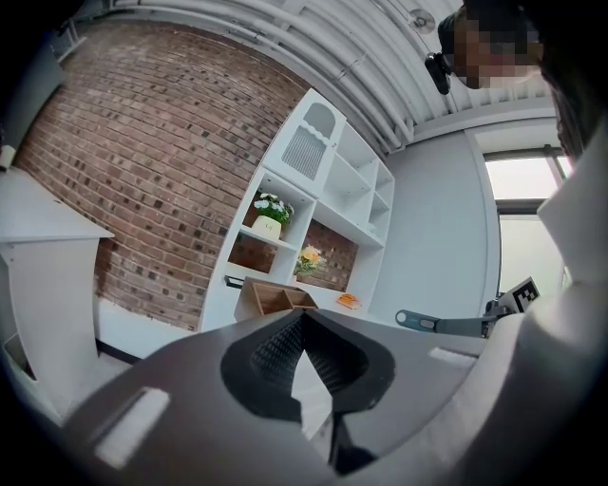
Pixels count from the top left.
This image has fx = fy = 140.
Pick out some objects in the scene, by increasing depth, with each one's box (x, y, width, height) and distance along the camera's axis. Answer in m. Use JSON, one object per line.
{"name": "wooden organizer box", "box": [235, 277, 83, 45], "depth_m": 0.288}
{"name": "white desk", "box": [201, 282, 196, 50], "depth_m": 0.435}
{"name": "white flower pot plant", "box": [252, 194, 42, 46], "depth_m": 0.602}
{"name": "white shelf cabinet", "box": [200, 90, 194, 241], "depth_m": 0.644}
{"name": "yellow flower bouquet", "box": [294, 245, 32, 29], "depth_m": 0.684}
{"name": "orange object", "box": [337, 294, 24, 15], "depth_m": 0.964}

